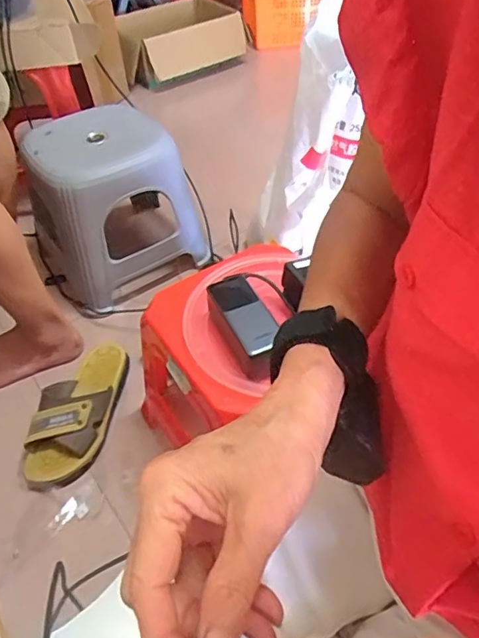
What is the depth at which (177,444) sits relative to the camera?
873mm

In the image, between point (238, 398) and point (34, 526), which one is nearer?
point (238, 398)

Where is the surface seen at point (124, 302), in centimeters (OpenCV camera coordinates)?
(-24.2, -3.7, 111.1)

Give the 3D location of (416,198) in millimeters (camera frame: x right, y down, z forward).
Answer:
(101, -69, 292)

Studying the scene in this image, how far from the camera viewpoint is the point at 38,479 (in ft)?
2.71

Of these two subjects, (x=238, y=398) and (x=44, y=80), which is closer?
(x=238, y=398)

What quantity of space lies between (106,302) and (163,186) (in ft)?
0.91

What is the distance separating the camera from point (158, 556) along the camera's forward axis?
8.71 inches

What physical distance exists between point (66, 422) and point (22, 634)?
0.912 feet

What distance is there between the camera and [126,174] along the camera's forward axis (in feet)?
3.10

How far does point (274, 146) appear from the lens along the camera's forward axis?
202.4 centimetres

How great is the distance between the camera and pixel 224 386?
0.63 metres

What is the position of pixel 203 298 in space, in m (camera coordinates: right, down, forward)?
(-0.049, -0.029, 0.713)

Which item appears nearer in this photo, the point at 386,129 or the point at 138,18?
the point at 386,129

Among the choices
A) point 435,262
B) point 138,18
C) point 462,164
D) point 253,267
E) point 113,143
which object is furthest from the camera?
point 138,18

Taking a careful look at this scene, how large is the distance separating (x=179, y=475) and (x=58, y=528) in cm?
66.7

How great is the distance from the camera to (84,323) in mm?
1073

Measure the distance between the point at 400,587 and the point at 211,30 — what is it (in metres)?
1.96

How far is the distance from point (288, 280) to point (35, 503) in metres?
0.51

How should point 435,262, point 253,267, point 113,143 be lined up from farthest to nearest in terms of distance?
point 113,143, point 253,267, point 435,262

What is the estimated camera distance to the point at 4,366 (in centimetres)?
98.0

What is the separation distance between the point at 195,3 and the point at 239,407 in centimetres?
183.9

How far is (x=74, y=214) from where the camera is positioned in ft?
3.20
